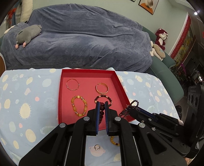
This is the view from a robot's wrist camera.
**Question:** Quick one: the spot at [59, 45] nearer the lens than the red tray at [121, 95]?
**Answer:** No

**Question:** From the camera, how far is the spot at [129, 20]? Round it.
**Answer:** Roughly 110cm

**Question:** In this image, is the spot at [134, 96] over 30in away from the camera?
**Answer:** No

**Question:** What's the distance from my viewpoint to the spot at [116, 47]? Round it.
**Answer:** Roughly 87cm

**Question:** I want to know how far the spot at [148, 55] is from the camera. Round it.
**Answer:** Roughly 107cm

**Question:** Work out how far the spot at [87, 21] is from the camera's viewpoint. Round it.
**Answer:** Roughly 85cm

